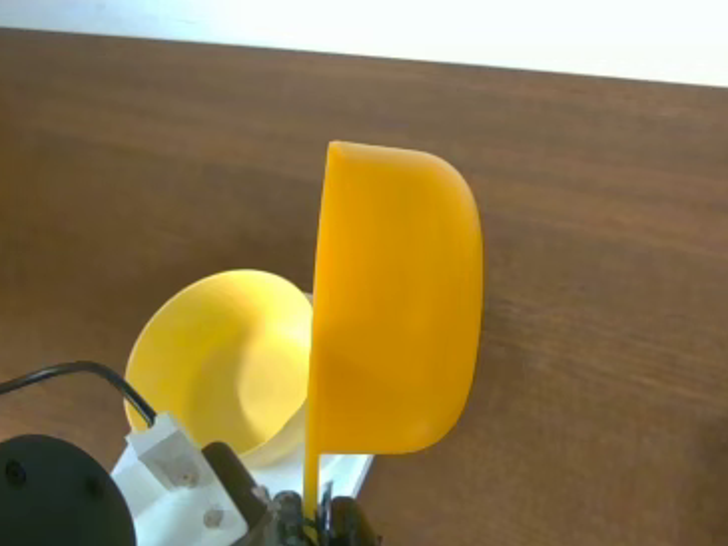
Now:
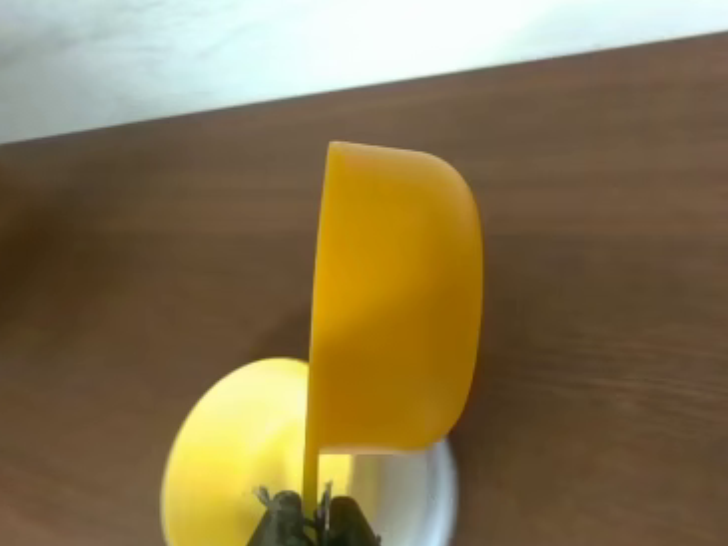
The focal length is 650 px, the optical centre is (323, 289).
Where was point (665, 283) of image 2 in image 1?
[587, 274]
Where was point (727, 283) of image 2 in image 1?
[635, 282]
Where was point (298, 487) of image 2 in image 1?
[247, 390]
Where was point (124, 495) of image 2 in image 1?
[56, 384]
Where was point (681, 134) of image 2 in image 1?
[620, 157]
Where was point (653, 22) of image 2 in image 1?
[615, 60]
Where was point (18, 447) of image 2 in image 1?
out of view
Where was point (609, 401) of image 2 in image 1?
[526, 360]
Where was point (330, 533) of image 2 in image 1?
on the gripper
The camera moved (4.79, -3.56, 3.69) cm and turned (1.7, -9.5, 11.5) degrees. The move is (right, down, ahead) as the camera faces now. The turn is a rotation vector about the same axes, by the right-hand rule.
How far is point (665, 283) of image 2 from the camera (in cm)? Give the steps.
Match in image 1: (587, 274)
Lens distortion: small
Corrected for the turn = (587, 274) rotated by (-1.7, 9.5, -11.5) degrees = (714, 225)
Parallax in y = 225 - 283 = -58 px
Pixels from centre = 225 - 289 = -64 px
Depth = (focal length · move down - pixels from centre · move ahead) / parallax = (650 · (-3.56) - (-64) · 3.69) / (-58) = (-2314 - (-236.16)) / (-58) = -2077.84 / (-58) = 35.8 cm
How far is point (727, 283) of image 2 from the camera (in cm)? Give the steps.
Match in image 1: (635, 282)
Lens distortion: small
Corrected for the turn = (635, 282) rotated by (-1.7, 9.5, -11.5) degrees = (772, 222)
Parallax in y = 222 - 283 = -61 px
Pixels from centre = 222 - 289 = -67 px
Depth = (focal length · move down - pixels from centre · move ahead) / parallax = (650 · (-3.56) - (-67) · 3.69) / (-61) = (-2314 - (-247.23)) / (-61) = -2066.77 / (-61) = 33.9 cm
